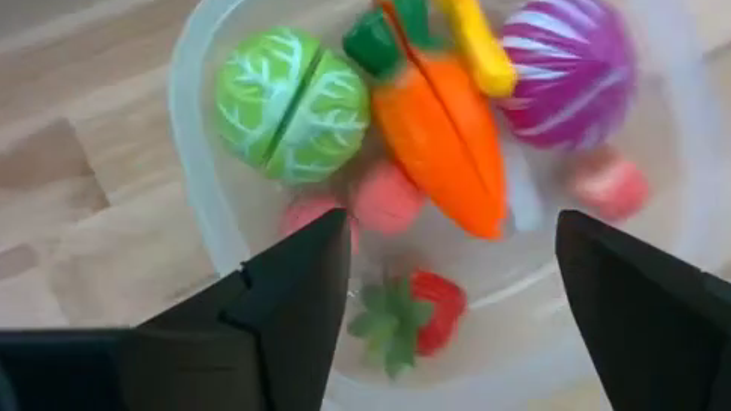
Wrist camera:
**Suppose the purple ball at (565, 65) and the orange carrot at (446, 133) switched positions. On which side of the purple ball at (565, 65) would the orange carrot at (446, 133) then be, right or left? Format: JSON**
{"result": "right"}

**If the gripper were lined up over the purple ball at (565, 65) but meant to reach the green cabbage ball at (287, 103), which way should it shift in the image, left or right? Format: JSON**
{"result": "left"}

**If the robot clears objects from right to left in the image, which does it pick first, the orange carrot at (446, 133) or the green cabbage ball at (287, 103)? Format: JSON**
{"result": "the orange carrot"}

